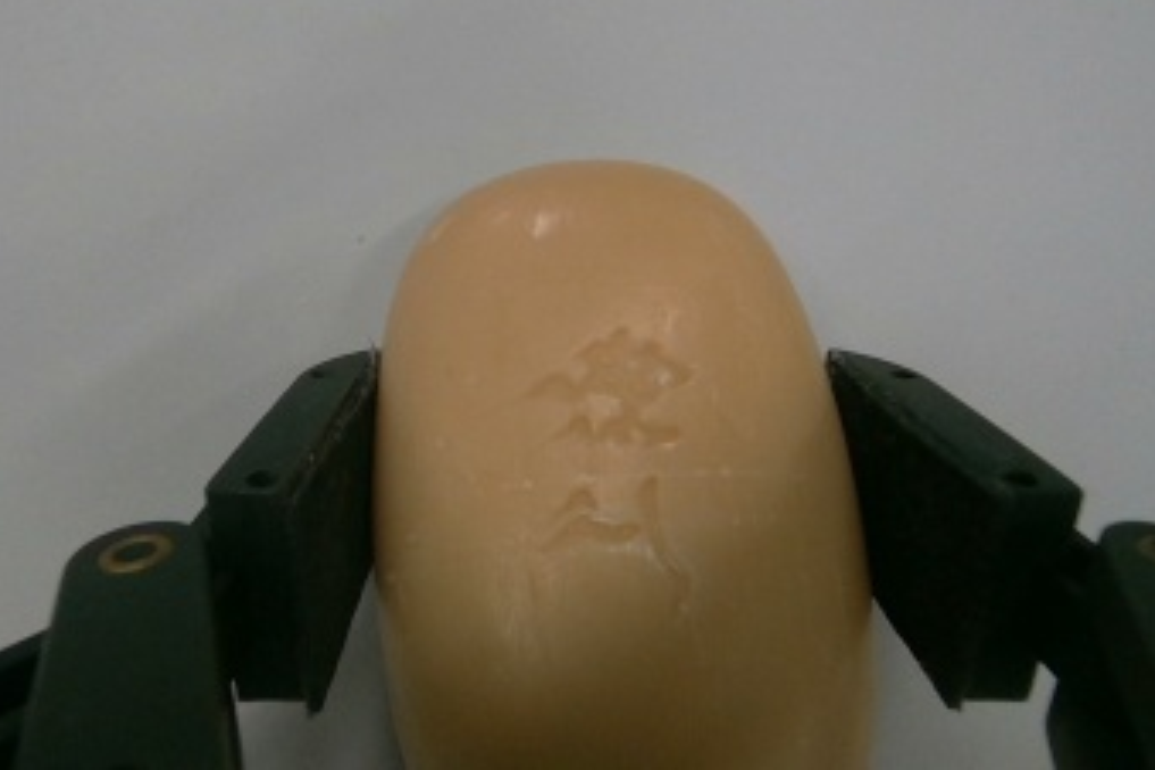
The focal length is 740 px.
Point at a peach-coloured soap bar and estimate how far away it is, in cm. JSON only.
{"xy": [625, 584], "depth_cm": 6.8}
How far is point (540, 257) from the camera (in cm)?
8.4
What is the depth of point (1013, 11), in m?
0.137
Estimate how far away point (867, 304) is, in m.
0.116
